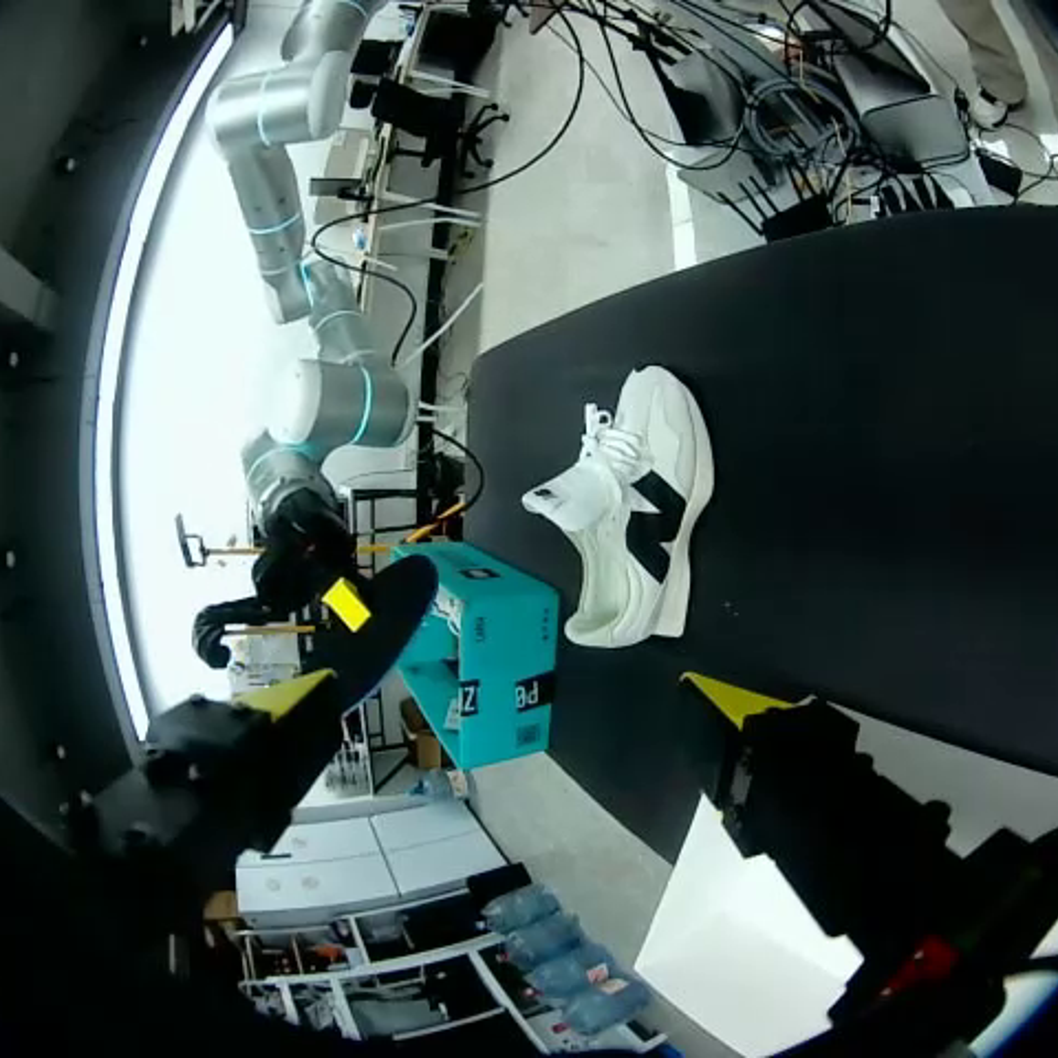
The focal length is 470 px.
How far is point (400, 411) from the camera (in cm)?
57.9
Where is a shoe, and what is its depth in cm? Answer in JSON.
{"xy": [631, 501], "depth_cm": 42.0}
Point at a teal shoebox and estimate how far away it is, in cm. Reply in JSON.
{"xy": [479, 660], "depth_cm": 62.6}
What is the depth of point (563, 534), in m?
0.670
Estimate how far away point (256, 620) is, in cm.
255.6
